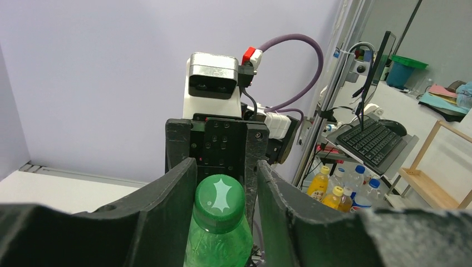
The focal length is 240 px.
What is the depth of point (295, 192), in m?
0.093
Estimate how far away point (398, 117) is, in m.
2.644
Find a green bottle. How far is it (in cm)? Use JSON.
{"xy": [220, 237], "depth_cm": 14.3}
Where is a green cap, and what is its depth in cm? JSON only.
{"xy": [219, 208], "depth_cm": 13.1}
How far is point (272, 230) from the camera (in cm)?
8.4
